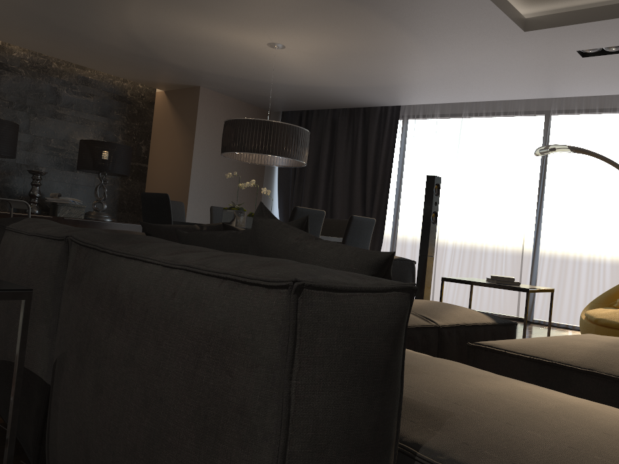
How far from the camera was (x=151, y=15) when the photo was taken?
5.09 meters

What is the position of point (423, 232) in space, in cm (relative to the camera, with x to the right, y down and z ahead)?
(82, 0, 410)

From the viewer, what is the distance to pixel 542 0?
13.7ft

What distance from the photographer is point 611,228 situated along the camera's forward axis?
6042mm

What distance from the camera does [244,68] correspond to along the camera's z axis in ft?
20.9

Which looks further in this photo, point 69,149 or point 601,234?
point 69,149

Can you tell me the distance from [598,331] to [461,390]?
316 cm

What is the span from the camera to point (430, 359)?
165cm

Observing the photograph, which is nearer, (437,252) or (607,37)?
(607,37)

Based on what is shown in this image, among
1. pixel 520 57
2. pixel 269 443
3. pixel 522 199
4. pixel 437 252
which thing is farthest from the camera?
pixel 437 252

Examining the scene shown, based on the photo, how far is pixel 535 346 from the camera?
2174 mm

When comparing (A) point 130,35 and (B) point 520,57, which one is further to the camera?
(A) point 130,35

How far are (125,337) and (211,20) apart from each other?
4356mm

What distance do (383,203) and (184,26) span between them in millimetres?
3483

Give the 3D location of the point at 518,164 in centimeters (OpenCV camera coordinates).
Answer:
(248, -80, 666)

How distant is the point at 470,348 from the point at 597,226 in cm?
461

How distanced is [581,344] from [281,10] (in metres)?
3.50

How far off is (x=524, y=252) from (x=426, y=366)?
553 centimetres

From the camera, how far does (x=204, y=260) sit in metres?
1.14

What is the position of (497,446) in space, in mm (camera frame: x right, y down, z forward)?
(333, 381, 1001)

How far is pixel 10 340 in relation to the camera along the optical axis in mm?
1846

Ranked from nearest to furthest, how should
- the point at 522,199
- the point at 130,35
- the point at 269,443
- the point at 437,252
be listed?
the point at 269,443
the point at 130,35
the point at 522,199
the point at 437,252

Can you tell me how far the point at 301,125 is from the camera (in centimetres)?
840
